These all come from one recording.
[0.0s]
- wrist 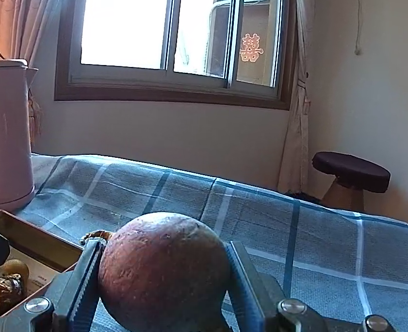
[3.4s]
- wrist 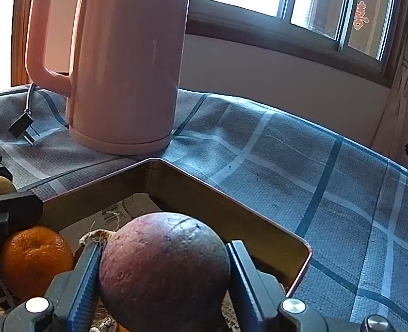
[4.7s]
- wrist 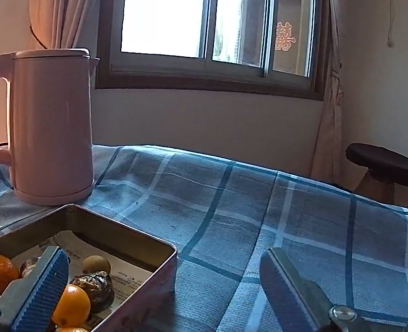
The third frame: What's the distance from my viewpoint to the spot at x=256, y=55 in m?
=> 1.82
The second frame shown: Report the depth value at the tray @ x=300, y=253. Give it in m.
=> 0.19
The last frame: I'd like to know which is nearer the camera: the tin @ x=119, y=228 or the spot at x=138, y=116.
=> tin @ x=119, y=228
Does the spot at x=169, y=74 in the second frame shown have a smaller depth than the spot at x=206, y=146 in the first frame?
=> Yes.
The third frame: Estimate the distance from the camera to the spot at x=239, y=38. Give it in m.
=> 1.68
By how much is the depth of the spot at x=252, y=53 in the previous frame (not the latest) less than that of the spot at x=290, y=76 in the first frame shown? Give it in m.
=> 1.05
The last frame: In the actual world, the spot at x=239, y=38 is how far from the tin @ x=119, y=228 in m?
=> 1.65
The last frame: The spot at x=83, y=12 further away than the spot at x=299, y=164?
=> No.
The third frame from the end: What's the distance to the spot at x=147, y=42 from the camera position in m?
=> 1.42
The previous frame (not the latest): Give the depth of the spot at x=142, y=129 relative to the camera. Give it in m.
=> 0.33
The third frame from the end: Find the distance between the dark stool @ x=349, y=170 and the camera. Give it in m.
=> 1.82
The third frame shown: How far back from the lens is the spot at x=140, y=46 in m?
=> 1.28
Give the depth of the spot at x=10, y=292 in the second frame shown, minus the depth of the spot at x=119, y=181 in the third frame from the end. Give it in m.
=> -0.31
